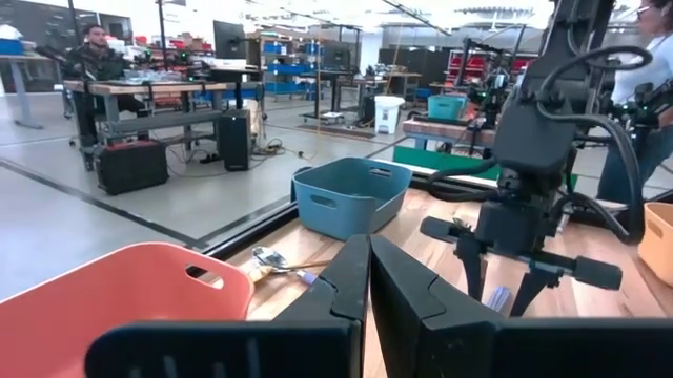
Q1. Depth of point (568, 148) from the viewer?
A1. 27 cm.

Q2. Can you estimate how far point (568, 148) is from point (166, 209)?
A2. 284 cm.

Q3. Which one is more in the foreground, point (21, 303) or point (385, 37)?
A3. Point (21, 303).

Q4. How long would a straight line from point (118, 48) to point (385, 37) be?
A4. 343 cm.

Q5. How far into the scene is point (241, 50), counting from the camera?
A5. 410 cm.

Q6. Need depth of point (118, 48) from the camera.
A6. 330 cm.

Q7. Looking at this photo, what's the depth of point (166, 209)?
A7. 265 cm.

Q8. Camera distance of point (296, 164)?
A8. 391 cm.

